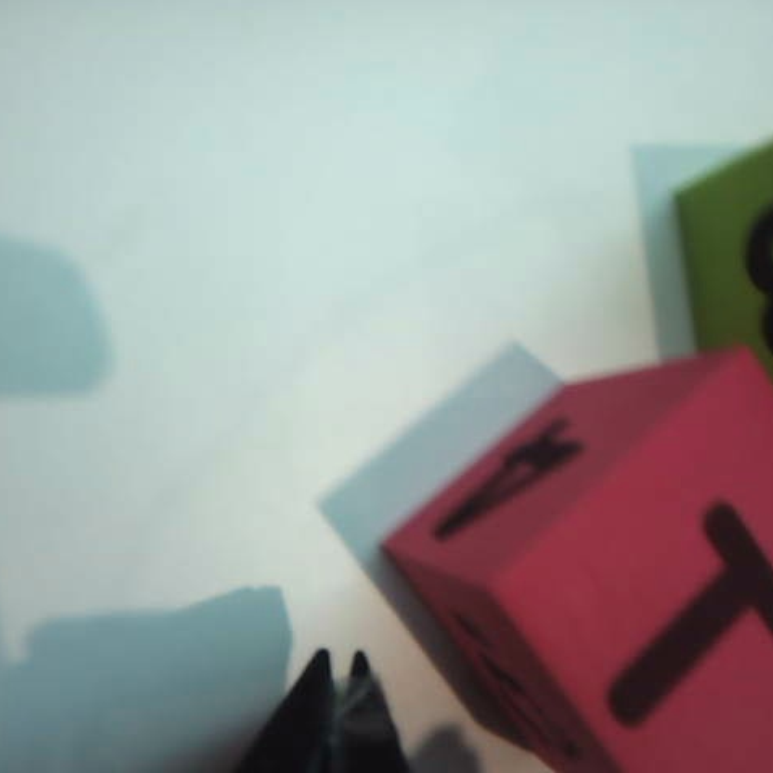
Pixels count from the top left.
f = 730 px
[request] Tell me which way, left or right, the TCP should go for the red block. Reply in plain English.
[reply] Right!
